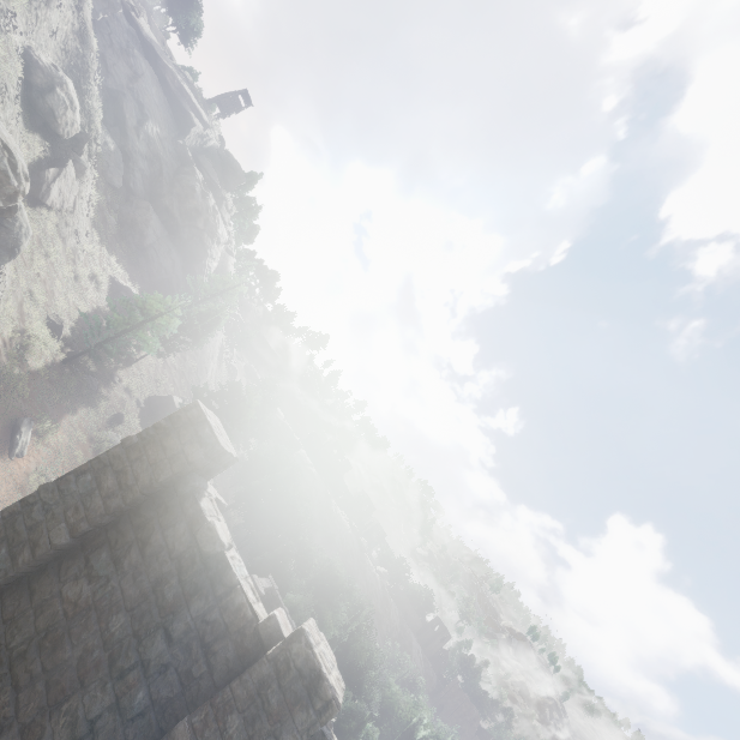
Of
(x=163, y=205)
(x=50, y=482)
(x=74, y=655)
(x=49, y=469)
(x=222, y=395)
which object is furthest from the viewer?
(x=163, y=205)

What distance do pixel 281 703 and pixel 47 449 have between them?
81.5 ft

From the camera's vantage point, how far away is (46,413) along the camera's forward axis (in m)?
24.0

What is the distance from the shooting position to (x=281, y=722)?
5881mm

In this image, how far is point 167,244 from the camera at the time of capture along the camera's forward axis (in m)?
51.5

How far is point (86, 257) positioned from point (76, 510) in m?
36.9

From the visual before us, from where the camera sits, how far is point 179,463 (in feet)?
25.7

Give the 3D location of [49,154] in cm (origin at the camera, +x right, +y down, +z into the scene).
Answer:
(-2431, -1632, 2902)

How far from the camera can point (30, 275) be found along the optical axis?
2553 cm

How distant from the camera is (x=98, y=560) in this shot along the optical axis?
735 centimetres

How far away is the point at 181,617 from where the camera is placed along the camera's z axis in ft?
22.6

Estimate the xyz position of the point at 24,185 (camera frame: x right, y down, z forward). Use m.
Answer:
(-15.00, -7.99, 16.61)

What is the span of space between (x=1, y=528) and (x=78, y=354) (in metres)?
24.2

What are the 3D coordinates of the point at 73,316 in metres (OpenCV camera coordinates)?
(-23.77, -4.32, 30.71)

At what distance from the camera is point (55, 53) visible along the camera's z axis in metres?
28.5

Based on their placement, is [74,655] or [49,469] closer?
[74,655]

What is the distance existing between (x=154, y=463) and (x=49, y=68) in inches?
1302

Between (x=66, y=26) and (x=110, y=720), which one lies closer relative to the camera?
(x=110, y=720)

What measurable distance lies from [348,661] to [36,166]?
188 feet

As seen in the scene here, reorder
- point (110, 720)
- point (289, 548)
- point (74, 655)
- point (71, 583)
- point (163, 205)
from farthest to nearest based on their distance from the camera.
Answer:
point (163, 205) → point (289, 548) → point (71, 583) → point (74, 655) → point (110, 720)

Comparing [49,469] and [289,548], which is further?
[289,548]

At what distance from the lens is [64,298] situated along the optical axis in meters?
29.2

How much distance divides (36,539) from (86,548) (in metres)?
0.84
